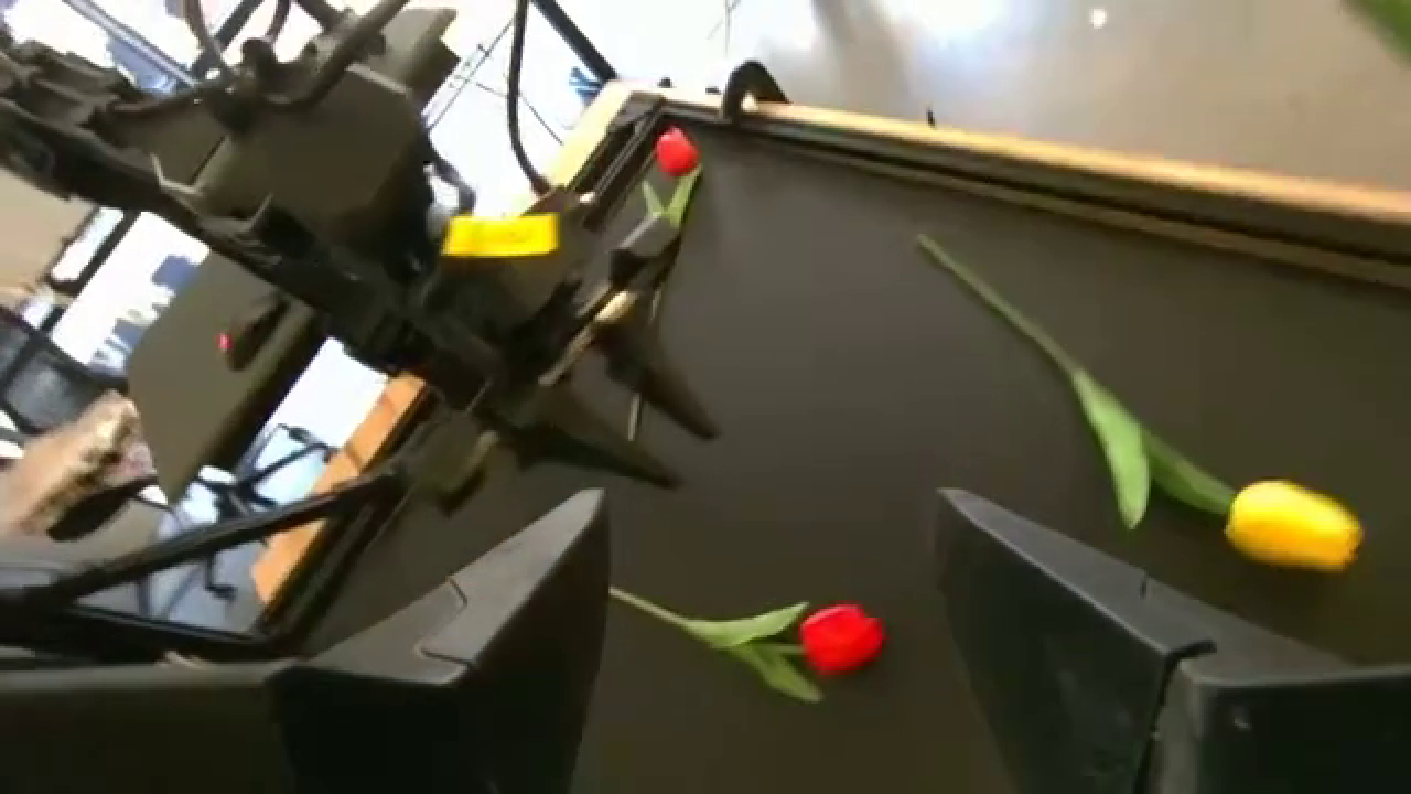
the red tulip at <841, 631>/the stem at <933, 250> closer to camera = the red tulip
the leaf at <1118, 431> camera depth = 0.383 m
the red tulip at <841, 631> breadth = 0.048 m
